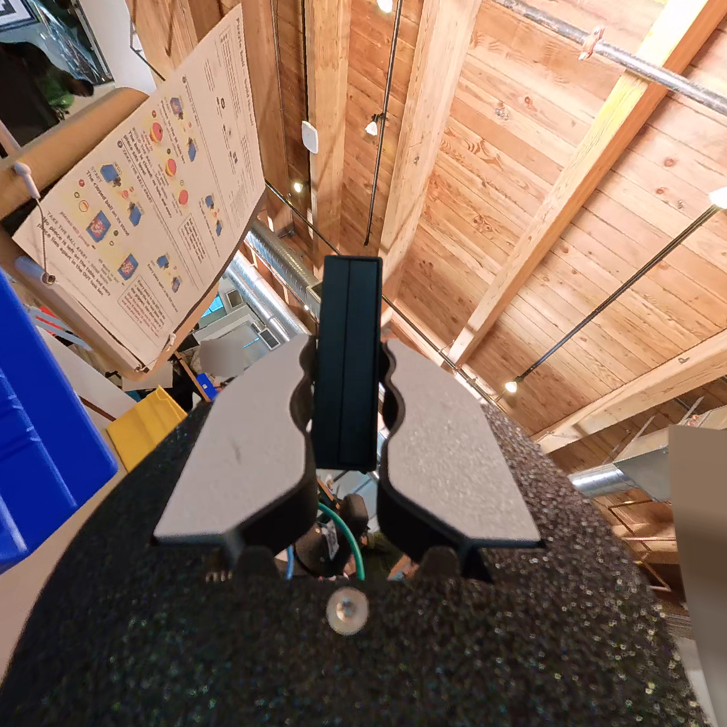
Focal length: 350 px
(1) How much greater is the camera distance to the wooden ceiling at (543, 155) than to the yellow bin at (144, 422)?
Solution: about 1882 millimetres
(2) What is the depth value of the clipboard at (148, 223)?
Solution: about 426 millimetres
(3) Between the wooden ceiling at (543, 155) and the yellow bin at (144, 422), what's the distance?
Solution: about 2864 millimetres
